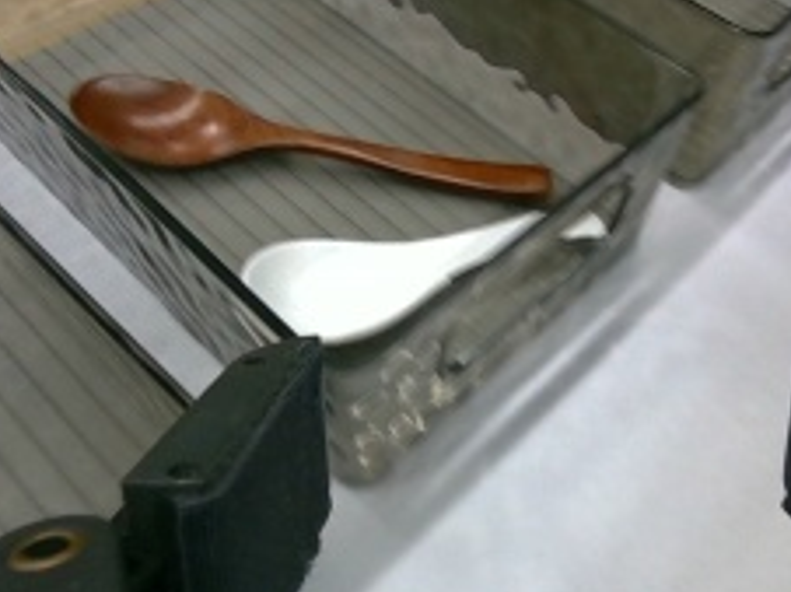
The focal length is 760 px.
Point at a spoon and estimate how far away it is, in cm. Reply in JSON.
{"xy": [162, 120], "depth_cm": 27.7}
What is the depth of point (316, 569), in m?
0.220
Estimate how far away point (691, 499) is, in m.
0.245
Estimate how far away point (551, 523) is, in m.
0.235
